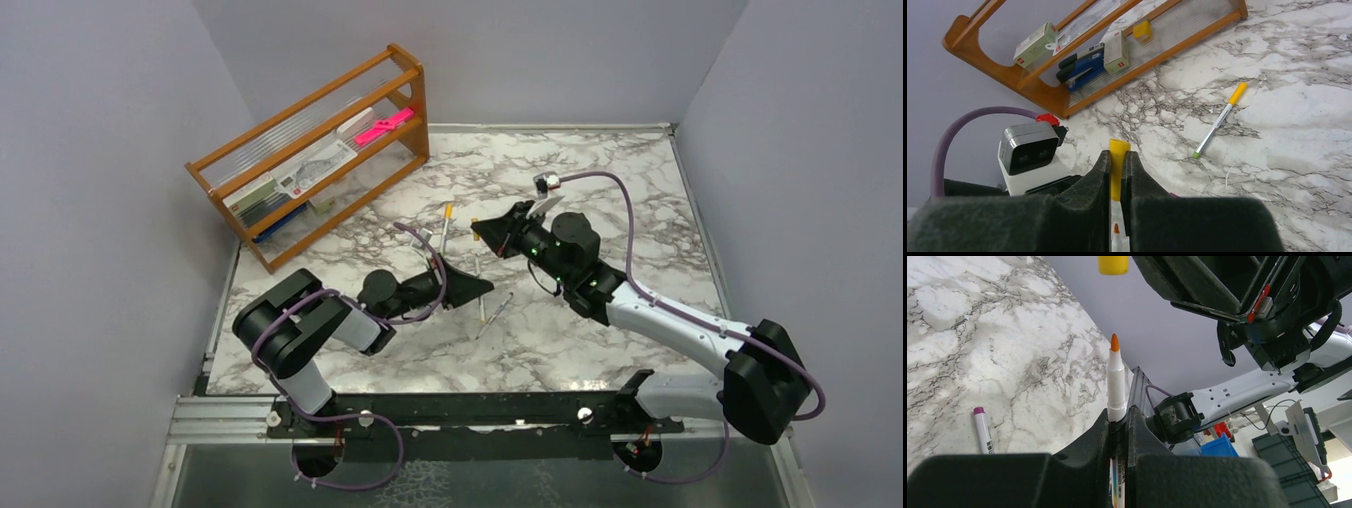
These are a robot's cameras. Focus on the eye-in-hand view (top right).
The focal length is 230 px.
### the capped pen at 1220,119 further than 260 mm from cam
Yes.

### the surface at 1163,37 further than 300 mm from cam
Yes.

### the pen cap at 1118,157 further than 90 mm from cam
Yes.

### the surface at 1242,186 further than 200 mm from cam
Yes.

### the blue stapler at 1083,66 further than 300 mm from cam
Yes.

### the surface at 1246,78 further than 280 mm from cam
Yes.

